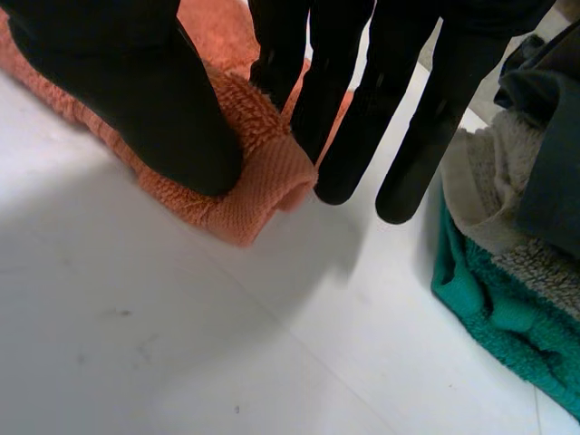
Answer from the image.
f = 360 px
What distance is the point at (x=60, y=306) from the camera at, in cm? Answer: 8.8 centimetres
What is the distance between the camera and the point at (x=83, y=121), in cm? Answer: 12.0 centimetres
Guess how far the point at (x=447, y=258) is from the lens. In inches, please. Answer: 7.5 inches
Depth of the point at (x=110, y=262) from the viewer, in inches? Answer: 4.0 inches
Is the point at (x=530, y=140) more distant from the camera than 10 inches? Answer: no
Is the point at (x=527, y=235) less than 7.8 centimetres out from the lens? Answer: no
